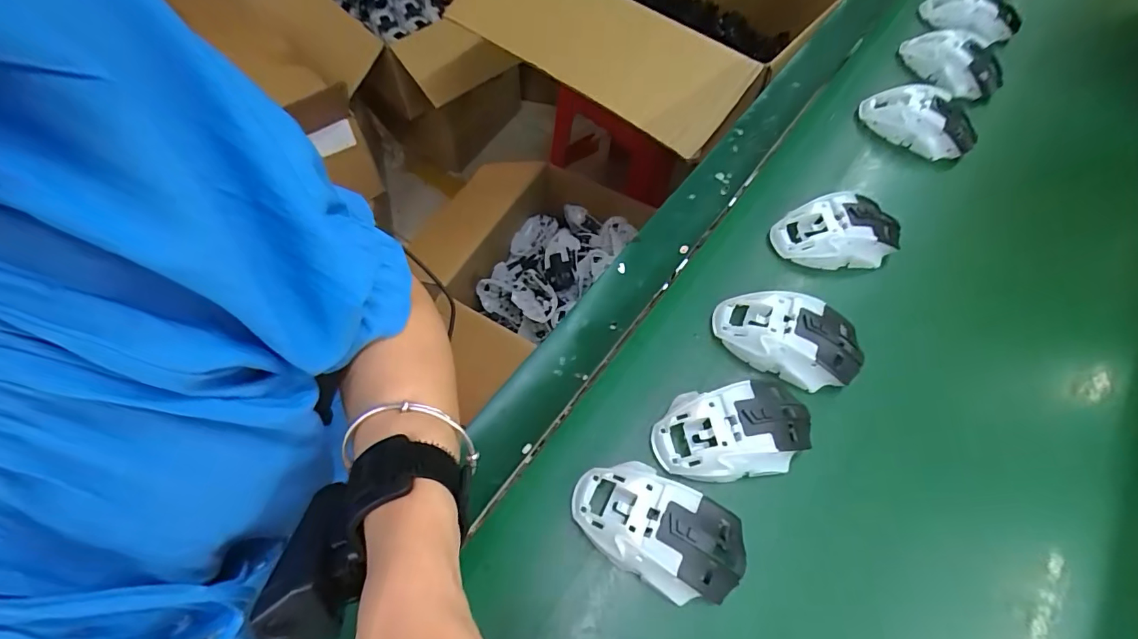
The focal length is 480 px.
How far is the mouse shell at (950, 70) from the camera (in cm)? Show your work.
Endpoints: (903, 41), (998, 88)
Actual span ~ 12.6 cm
Span in pixels = sqrt((998 - 903)**2 + (88 - 41)**2) = 106 px
Depth = focal length * actual span / span in pixels = 480 * 12.6 / 106 = 57.1 cm
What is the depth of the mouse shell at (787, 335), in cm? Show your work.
Endpoints: (717, 304), (861, 367)
Actual span ~ 12.8 cm
Span in pixels = sqrt((861 - 717)**2 + (367 - 304)**2) = 157 px
Depth = focal length * actual span / span in pixels = 480 * 12.8 / 157 = 39.1 cm
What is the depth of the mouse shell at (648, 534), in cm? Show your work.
Endpoints: (579, 477), (738, 582)
Actual span ~ 12.7 cm
Span in pixels = sqrt((738 - 579)**2 + (582 - 477)**2) = 191 px
Depth = focal length * actual span / span in pixels = 480 * 12.7 / 191 = 31.9 cm
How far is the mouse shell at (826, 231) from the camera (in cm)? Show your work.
Endpoints: (768, 232), (900, 232)
Actual span ~ 12.1 cm
Span in pixels = 900 - 768 = 132 px
Depth = focal length * actual span / span in pixels = 480 * 12.1 / 132 = 44.0 cm
